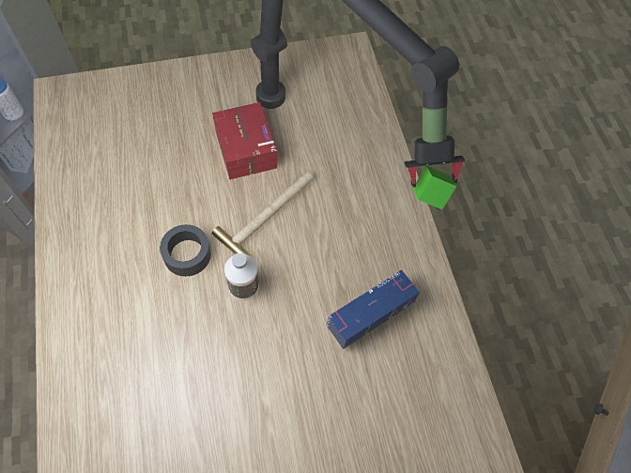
Query: What depth would a depth sensor at the camera report for the box at x=372, y=309? In meters, please. Use a full sentence.
Result: From the lens, the box at x=372, y=309 is about 1.24 m away.
Query: For this image, determine the depth of the bottle at x=241, y=277. In meters, please. Tell me briefly.
Result: The bottle at x=241, y=277 is at a depth of 1.21 m.
Query: What's the 3D distance the cube at x=434, y=187 to the bottle at x=241, y=277? In meters, please. Use a full sentence.
Result: The segment joining the cube at x=434, y=187 and the bottle at x=241, y=277 has a length of 0.44 m.
Query: Would the spot at x=514, y=410 be more than 0.95 m from the camera in this shot?
Result: yes
Query: Looking at this photo, is the cube at x=434, y=187 farther from the camera than the spot at x=302, y=246?
Result: no
Query: what is the distance from camera to the spot at x=467, y=279 minus the distance to the spot at x=239, y=297
In meters, please. Use a full sentence.
Result: The spot at x=467, y=279 is more remote from the camera than the spot at x=239, y=297 by 1.01 m.
